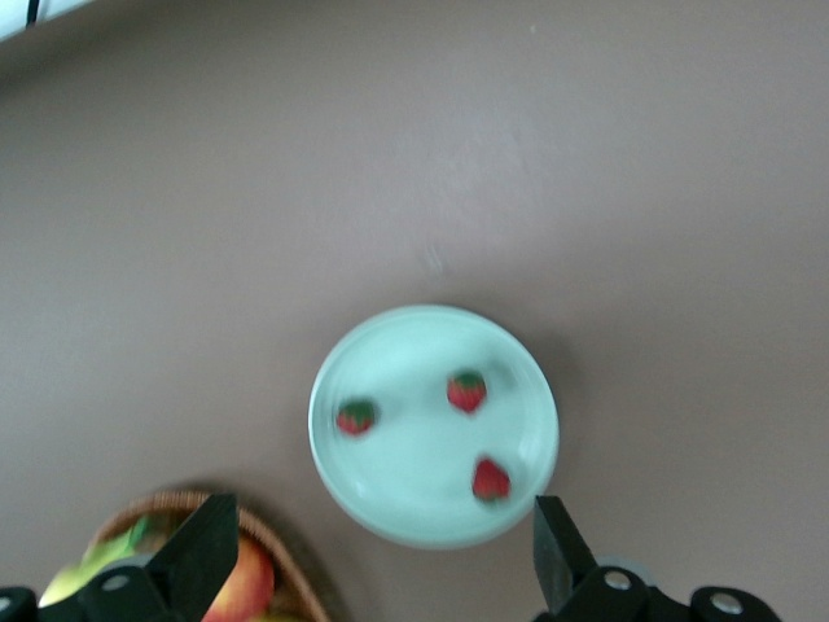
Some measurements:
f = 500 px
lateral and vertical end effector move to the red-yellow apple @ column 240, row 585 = left 130 mm, down 168 mm
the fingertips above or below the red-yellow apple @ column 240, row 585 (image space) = above
